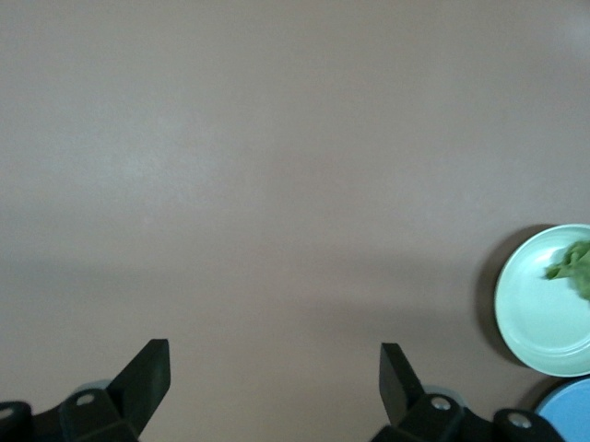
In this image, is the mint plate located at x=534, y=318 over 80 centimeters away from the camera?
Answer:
no
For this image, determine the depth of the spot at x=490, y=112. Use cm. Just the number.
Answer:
46.3
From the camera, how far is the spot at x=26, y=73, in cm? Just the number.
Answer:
43.3
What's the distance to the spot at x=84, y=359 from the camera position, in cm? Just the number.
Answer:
45.3
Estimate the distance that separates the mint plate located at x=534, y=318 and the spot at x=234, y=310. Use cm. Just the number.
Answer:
39.7
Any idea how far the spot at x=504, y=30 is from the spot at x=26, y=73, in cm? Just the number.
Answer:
60.4
